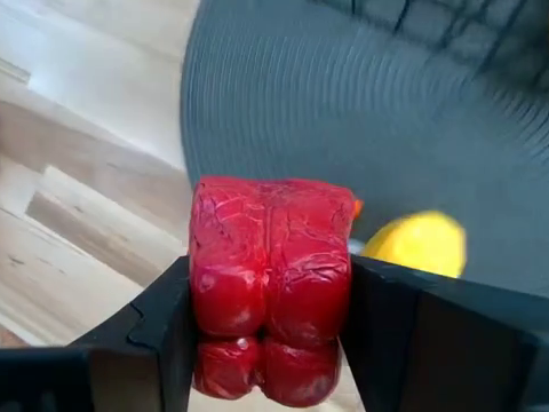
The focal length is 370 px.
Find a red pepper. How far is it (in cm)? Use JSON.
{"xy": [270, 227], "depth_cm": 8.7}
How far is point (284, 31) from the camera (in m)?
0.252
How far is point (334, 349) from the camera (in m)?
0.086
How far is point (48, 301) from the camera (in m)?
0.285
